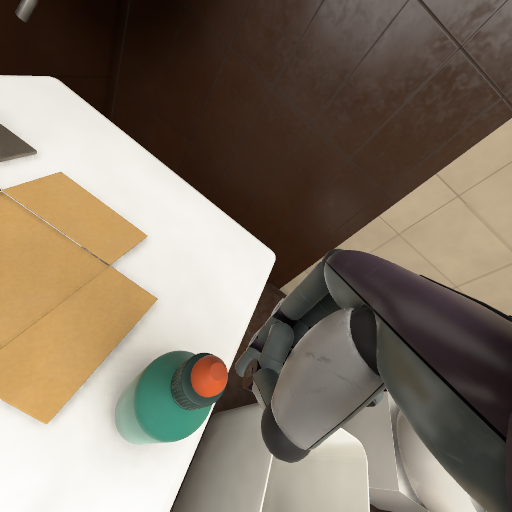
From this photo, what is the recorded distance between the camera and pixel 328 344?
7.8cm

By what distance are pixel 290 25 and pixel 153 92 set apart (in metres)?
0.774

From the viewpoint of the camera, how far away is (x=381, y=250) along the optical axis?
137.3cm

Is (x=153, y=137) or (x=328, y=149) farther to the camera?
(x=153, y=137)

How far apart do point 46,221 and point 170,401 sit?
33.5 cm

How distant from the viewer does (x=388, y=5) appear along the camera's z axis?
825 millimetres

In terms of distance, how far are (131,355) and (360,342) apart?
0.333 m

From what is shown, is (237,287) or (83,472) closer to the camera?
(83,472)

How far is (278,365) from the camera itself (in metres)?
0.132

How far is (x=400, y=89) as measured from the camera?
94.2 centimetres

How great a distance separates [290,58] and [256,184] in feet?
1.945

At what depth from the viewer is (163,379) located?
19.8 cm

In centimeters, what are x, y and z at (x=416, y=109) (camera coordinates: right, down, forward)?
(67.3, -61.4, 96.2)

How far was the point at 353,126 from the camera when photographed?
106.4cm

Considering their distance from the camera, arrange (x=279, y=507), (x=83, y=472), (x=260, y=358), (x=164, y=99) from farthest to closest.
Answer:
(x=164, y=99) > (x=279, y=507) > (x=83, y=472) > (x=260, y=358)

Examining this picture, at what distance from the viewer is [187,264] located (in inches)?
17.60

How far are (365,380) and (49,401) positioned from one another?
0.328 m

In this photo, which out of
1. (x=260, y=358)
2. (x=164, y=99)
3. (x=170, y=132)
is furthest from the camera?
(x=170, y=132)

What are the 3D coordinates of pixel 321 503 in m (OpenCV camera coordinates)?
(0.230, 0.869, 0.806)

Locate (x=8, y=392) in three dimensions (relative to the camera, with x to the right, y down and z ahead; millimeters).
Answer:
(-251, 138, 232)

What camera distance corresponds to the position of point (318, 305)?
0.153 meters

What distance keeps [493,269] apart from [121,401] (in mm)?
1735

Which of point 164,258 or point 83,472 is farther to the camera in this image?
point 164,258
